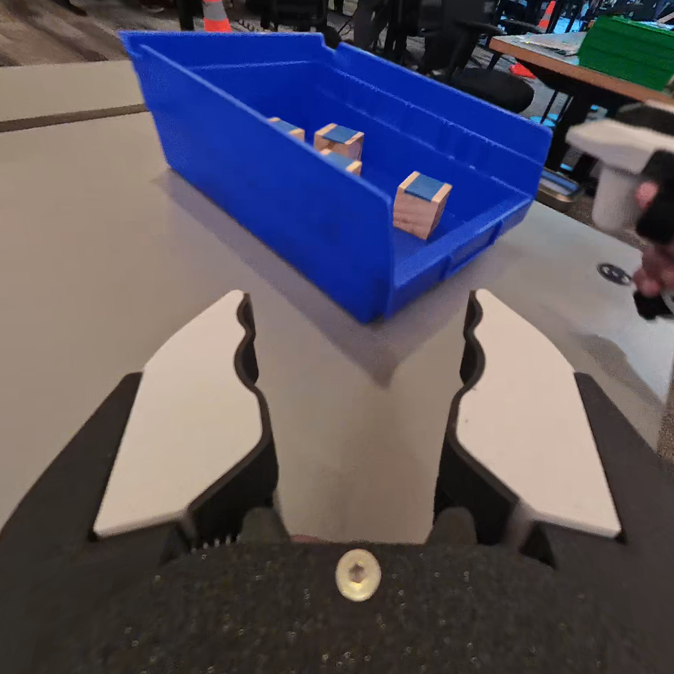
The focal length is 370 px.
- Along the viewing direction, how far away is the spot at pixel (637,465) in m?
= 0.064
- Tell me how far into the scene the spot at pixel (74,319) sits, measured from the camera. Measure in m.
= 0.233
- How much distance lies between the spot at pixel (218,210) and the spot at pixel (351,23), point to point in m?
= 4.970
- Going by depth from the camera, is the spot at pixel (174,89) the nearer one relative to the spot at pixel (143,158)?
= Yes.
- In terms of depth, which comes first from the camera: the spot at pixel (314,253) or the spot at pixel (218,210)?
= spot at pixel (314,253)
